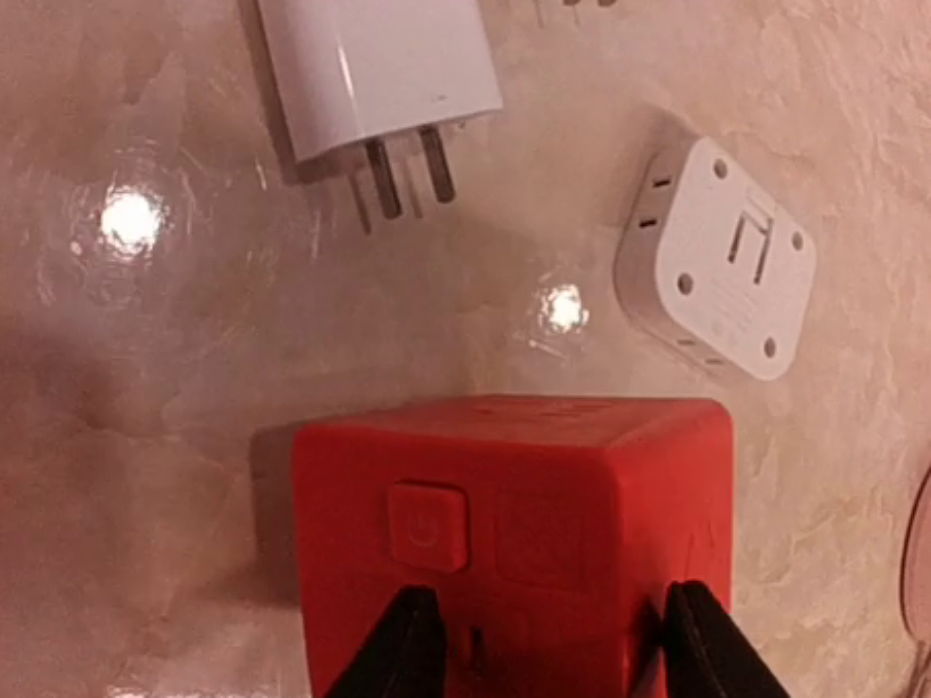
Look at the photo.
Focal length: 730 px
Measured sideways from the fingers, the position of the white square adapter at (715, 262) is 5 cm right.
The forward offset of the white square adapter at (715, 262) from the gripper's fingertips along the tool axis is 11 cm.
